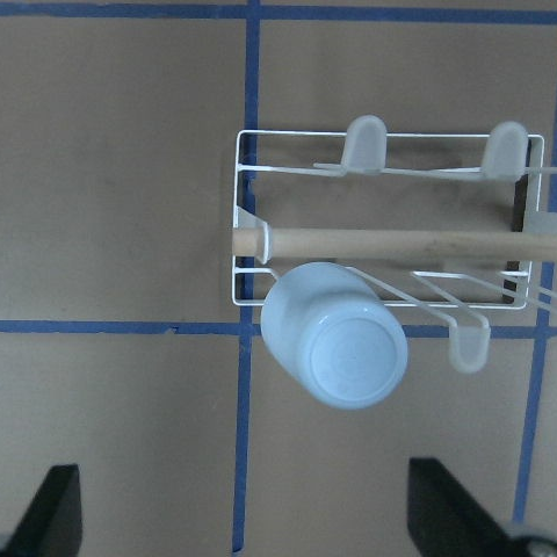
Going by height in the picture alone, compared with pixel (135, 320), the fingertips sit lower.
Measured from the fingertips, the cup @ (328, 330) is 4.9 inches away.
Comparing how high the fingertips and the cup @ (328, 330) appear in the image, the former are lower.
